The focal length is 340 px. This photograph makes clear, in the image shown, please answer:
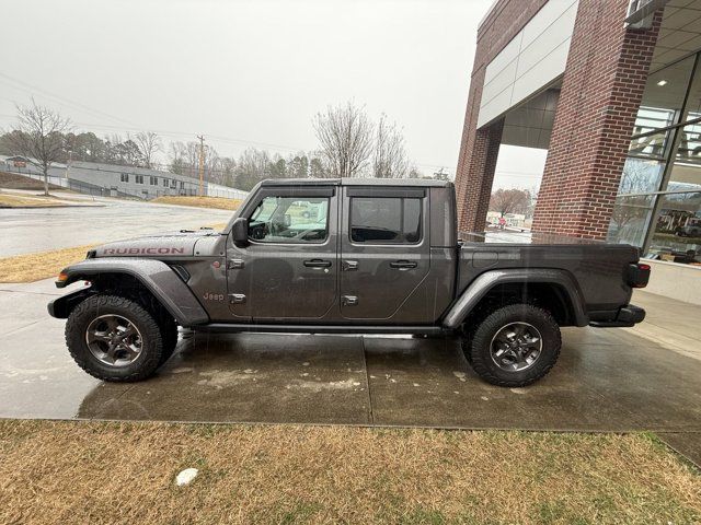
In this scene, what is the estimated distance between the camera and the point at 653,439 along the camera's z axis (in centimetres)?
244

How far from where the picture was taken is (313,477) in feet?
6.56

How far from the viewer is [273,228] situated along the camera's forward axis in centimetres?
309

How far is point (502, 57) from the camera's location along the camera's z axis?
10070 mm

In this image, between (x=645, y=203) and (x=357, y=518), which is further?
(x=645, y=203)

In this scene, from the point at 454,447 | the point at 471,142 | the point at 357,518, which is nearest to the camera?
the point at 357,518

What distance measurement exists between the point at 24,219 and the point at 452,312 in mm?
20253

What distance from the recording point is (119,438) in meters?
2.28

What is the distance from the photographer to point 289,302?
9.93ft

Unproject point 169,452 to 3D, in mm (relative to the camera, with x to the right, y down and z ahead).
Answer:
(-1150, 1205, 2166)

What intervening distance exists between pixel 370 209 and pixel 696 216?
9009 mm

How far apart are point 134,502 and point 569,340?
15.3 feet

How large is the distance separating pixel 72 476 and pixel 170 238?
189 centimetres

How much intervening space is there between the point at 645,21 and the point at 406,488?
24.1 ft

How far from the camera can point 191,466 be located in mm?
2057

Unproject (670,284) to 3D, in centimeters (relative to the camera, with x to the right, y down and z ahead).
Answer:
(666, 47, 710)

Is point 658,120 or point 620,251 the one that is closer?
point 620,251

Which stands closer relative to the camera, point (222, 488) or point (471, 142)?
point (222, 488)

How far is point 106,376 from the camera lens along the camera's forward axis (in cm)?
295

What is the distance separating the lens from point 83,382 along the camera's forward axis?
296 centimetres

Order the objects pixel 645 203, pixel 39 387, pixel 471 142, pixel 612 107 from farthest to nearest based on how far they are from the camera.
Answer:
1. pixel 471 142
2. pixel 645 203
3. pixel 612 107
4. pixel 39 387

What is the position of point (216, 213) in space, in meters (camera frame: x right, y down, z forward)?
(-12.28, -4.46, 31.25)

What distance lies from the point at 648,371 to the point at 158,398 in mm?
4719
